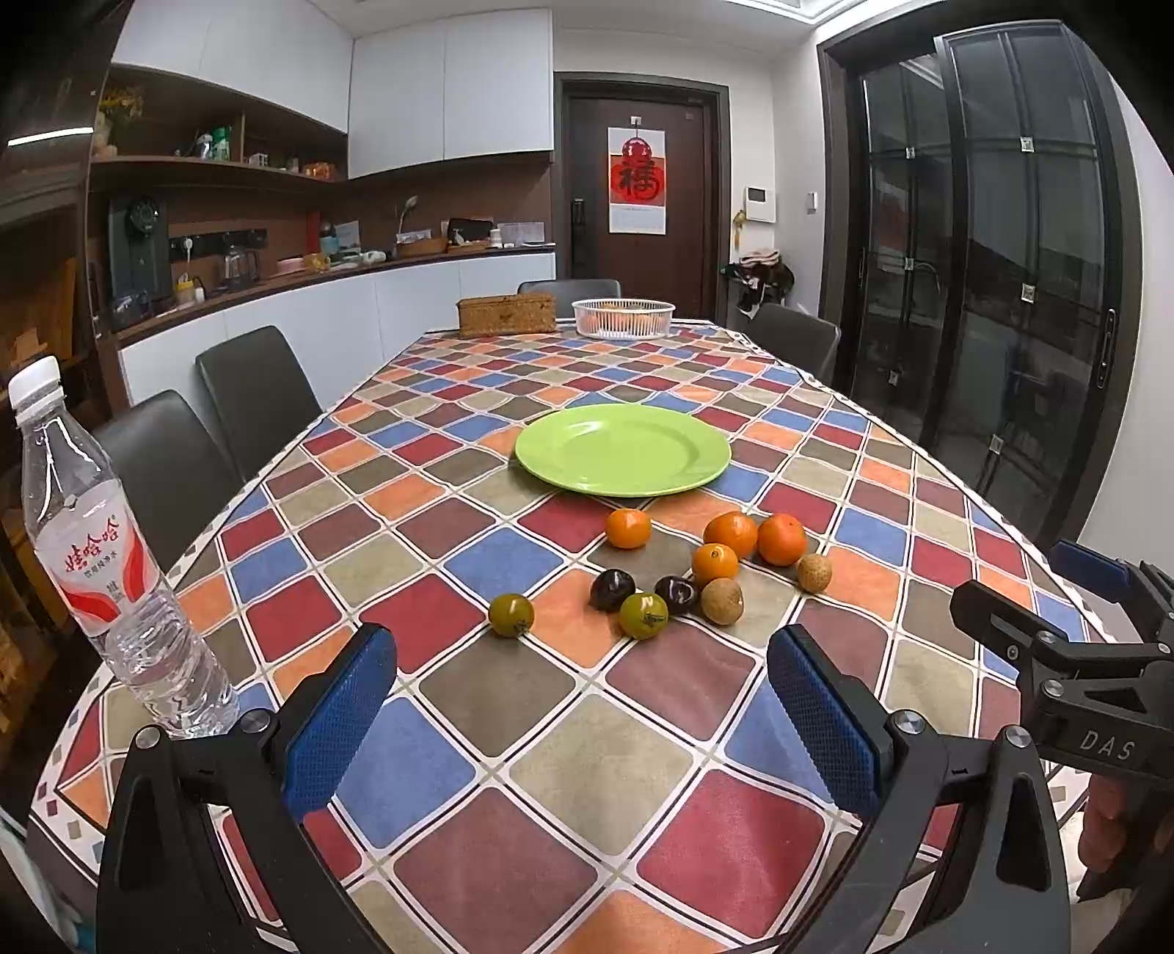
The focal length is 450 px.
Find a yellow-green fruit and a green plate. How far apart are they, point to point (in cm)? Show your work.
Yellow-green fruit: at (511, 614), depth ≈ 25.5 cm
Green plate: at (596, 448), depth ≈ 48.2 cm
Gap across the image ≈ 13.4 cm
Depth gap = 48.2 - 25.5 = 22.7 cm
Distance = √(gap across the image² + depth gap²) = √(13.4² + 22.7²) = 26.4 cm
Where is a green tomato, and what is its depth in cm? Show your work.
Position in the image: (642, 614)
Opposite edges: (618, 616), (668, 616)
Apparent size = 668 - 618 = 50 px
Physical size ≈ 2.9 cm
Depth = focal length · physical size / apparent size = 450 · 2.9 / 50 = 26.1 cm
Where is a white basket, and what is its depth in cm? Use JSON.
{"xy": [633, 319], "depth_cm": 101.5}
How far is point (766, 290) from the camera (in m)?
2.022
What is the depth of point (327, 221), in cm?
184.9
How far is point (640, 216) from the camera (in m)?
2.219
